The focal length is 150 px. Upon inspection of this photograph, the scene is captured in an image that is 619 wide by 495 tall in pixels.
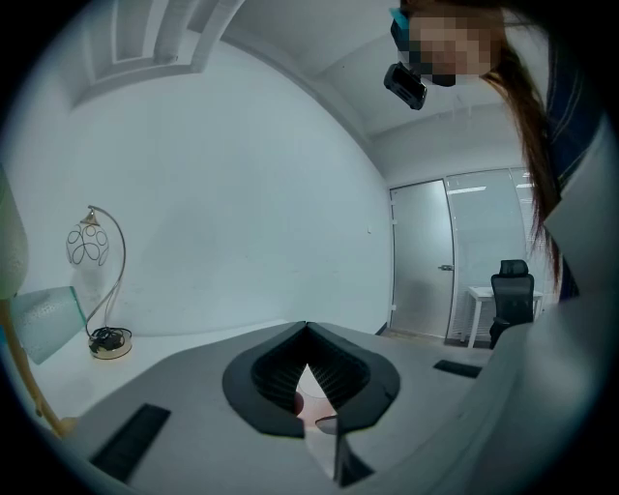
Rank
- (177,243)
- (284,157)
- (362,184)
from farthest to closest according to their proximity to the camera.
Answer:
(362,184) > (284,157) > (177,243)

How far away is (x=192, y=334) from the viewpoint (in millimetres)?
415

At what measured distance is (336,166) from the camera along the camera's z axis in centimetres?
113.1

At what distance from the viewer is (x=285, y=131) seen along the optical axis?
76.9 cm

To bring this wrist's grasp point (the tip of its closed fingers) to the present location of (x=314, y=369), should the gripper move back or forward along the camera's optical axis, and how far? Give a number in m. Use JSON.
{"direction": "back", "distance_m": 0.021}

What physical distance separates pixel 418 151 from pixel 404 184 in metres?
0.67

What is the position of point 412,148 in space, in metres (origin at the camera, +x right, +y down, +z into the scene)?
(1.796, -1.712, 1.948)

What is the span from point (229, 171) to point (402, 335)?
2.75m

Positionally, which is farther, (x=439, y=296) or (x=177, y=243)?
(x=439, y=296)

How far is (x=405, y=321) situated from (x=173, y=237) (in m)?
2.75

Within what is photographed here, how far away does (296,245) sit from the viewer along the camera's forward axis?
2.636 ft

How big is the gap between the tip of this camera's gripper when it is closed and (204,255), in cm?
54.9

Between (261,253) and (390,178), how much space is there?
2600mm

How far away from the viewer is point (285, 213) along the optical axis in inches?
29.87

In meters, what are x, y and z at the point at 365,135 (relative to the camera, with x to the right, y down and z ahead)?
(1.004, -1.994, 2.168)

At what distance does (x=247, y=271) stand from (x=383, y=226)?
1.89m

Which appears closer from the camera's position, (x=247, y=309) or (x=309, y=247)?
(x=247, y=309)

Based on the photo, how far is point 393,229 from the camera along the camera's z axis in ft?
7.25

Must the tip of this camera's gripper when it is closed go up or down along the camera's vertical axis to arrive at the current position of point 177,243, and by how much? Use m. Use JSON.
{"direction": "up", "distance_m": 0.065}

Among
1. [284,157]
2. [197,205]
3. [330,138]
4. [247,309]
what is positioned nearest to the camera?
[197,205]

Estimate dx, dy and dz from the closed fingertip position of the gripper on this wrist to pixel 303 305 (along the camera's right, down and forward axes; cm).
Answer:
(-4.3, 28.8, 70.7)

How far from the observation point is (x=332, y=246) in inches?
40.76

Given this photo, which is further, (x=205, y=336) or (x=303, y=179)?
(x=303, y=179)

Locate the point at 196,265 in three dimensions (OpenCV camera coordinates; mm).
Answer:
(-414, 70, 461)

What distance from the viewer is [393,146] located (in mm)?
2181

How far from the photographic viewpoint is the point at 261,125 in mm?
651

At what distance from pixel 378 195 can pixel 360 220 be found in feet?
2.66
